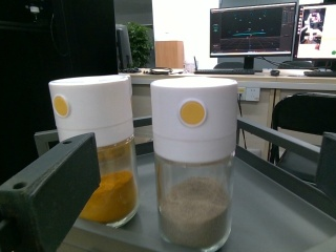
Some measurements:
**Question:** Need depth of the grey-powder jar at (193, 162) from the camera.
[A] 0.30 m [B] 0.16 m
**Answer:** [B]

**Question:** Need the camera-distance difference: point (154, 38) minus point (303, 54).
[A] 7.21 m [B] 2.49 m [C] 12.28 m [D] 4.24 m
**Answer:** [B]

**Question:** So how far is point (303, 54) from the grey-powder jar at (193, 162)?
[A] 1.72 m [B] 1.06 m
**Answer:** [A]

